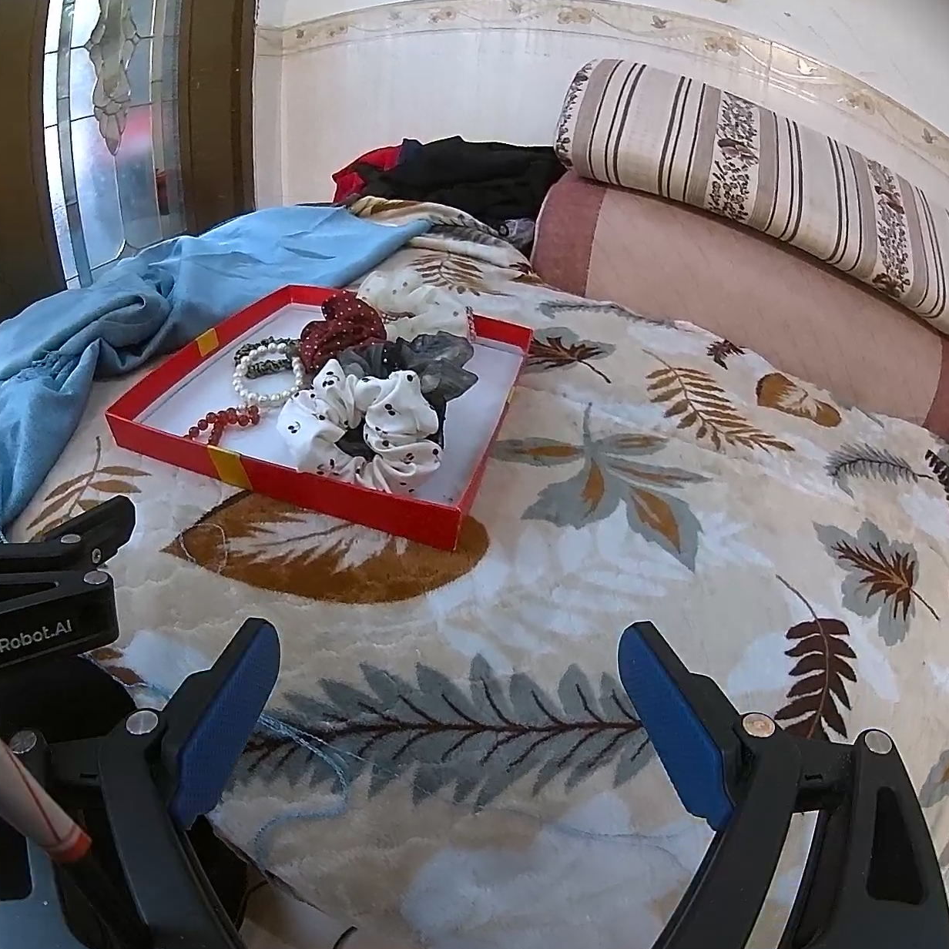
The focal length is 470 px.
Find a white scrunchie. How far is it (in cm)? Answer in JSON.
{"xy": [339, 402], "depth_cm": 23.9}
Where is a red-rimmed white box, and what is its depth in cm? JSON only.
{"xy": [416, 516], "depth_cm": 23.9}
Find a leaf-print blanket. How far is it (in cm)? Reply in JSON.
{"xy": [450, 777], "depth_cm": 16.6}
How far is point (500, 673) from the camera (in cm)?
20.1
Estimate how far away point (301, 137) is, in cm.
96.9
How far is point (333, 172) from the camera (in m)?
1.01
